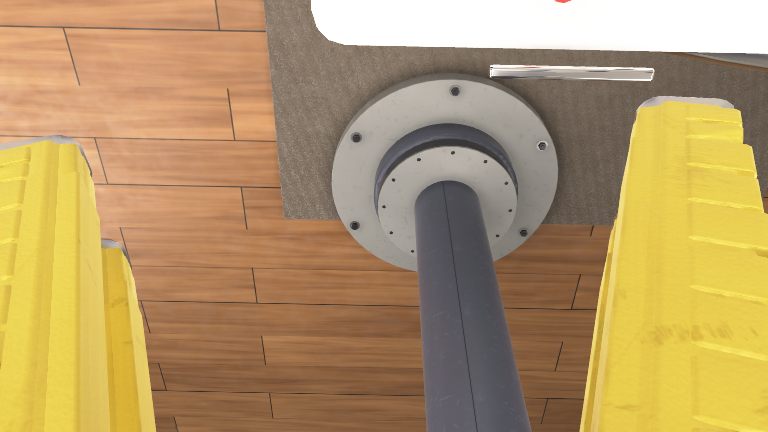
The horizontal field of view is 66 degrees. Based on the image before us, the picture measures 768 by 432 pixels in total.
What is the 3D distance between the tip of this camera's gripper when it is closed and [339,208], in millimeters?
1326

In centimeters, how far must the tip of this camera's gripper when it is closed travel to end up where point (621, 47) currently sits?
35.6

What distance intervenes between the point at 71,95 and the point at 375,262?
0.84 meters

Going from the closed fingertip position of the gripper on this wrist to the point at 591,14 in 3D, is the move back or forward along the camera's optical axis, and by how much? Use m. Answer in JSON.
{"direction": "forward", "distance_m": 0.264}

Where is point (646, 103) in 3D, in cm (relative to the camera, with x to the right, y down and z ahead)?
(5.7, -2.4, 13.0)

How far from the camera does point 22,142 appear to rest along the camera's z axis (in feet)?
0.43

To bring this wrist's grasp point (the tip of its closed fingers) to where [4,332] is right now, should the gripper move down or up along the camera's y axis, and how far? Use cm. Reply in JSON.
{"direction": "down", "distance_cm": 2.2}

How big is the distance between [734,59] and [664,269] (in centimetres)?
57.1

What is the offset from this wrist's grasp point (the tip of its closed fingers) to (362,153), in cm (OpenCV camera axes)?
(-4.4, -13.9, 123.5)

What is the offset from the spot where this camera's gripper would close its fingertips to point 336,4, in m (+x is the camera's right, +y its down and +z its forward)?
(-0.027, -0.139, 0.263)

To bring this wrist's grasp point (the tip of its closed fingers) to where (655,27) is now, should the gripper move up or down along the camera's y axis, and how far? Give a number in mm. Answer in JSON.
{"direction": "up", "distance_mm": 125}

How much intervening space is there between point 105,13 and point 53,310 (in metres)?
1.35

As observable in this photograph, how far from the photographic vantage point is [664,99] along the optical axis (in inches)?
5.05

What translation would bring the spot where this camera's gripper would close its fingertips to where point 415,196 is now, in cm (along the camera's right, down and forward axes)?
(7.6, -3.8, 118.9)

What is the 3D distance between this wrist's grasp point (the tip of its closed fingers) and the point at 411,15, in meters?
0.30

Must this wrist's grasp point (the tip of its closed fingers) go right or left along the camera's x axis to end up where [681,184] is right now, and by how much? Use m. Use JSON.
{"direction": "right", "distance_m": 0.056}

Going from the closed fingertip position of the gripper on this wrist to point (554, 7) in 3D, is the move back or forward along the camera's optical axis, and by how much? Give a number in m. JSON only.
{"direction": "forward", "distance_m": 0.261}

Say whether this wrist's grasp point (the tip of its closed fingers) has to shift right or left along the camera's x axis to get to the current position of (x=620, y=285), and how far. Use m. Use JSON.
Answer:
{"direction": "right", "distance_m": 0.039}

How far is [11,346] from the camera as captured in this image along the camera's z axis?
8.2 cm

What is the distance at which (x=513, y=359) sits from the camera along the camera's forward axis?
3.061 feet
